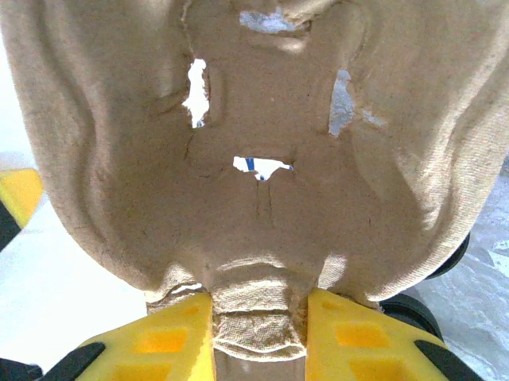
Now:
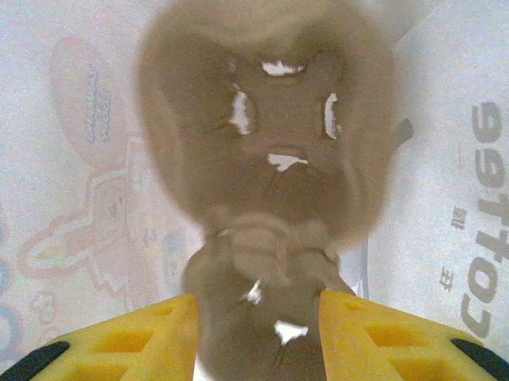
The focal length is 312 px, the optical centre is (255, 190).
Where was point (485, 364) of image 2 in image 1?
on the gripper
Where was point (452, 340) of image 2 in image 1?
on the gripper
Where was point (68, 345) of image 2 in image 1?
on the gripper
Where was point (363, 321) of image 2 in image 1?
on the gripper
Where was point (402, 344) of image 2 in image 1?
on the gripper
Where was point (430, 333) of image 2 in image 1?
on the gripper
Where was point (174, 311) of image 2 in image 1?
on the gripper
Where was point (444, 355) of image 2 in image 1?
on the gripper
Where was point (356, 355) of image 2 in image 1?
on the gripper
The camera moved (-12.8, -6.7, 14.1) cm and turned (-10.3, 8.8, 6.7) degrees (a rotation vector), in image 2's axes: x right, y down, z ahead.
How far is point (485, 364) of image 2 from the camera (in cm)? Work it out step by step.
In image 1: it moves with the camera, so can't triangulate
Estimated depth ≈ 5.5 cm
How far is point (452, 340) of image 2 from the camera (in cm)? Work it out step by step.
In image 1: it moves with the camera, so can't triangulate
Estimated depth ≈ 6.2 cm
